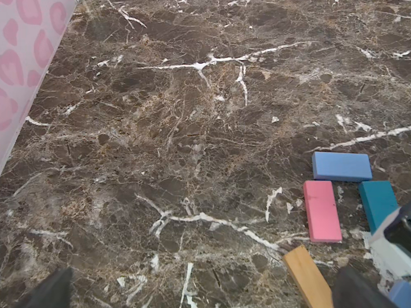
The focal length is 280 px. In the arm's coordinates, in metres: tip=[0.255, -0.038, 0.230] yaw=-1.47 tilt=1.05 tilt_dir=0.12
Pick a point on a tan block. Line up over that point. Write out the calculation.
Tan block: at (311, 291)
Spot straight below the gripper: (209, 306)
Error right in the picture ≈ 0.098 m
Error up in the picture ≈ 0.010 m
Picture right, in the arm's axes = (cos(yaw), sin(yaw)) = (cos(-1.47), sin(-1.47)) = (0.101, -0.995)
Picture up, in the arm's axes = (-sin(yaw), cos(yaw)) = (0.995, 0.101)
Move = error right × picture right + error up × picture up = 0.098 × (0.101, -0.995) + 0.010 × (0.995, 0.101) = (0.020, -0.097) m
New position = tip + move = (0.255, -0.038) + (0.020, -0.097) = (0.275, -0.135) m
Distance to move = √(0.020² + (-0.097)²) = 0.099 m
Lined up before the move (within 0.02 m)? 0.099 ≥ 0.02, so no
